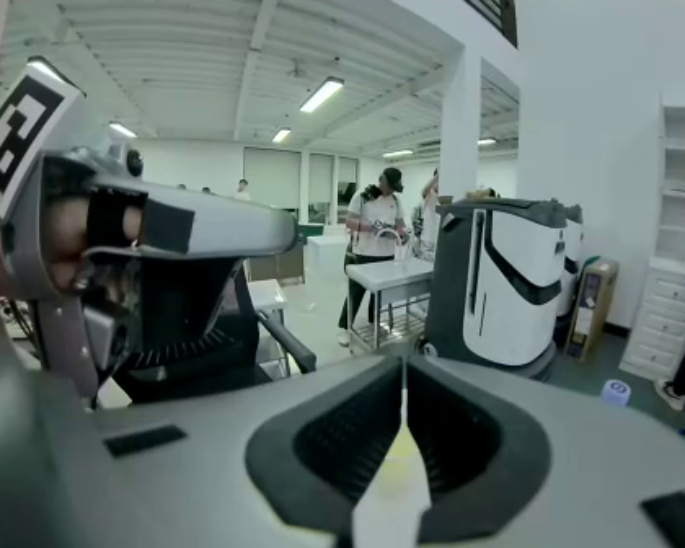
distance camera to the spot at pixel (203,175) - 5.24 meters.
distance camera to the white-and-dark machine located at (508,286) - 0.96 meters.
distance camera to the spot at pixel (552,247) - 0.85 meters.
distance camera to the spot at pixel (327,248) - 3.97 meters.
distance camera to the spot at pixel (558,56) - 1.12 meters.
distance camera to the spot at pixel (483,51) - 1.31 meters.
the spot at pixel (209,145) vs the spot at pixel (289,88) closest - The spot at pixel (289,88).
